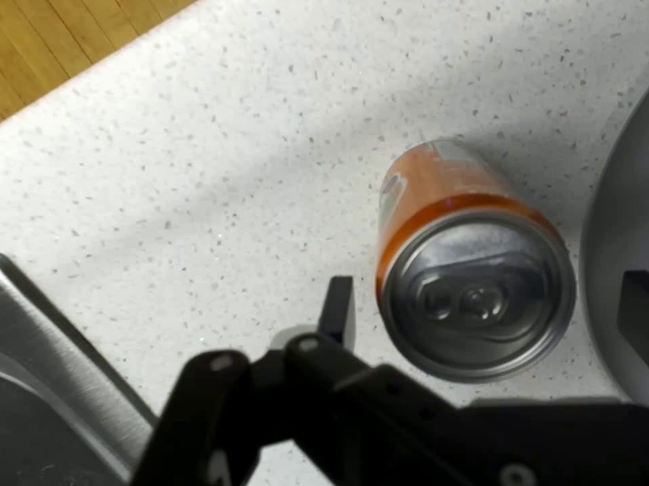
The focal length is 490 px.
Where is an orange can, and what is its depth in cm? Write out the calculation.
Location: (475, 284)
Opposite edges: (392, 339), (523, 202)
Span in pixels = √((523 − 392)² + (339 − 202)²) = 190 px
Real span ≈ 5.2 cm
Distance = focal length × real span ÷ span in pixels = 490 × 5.2 ÷ 190 = 13.4 cm
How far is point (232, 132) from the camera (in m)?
0.220
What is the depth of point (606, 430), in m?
0.087
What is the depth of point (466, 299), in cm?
13.5
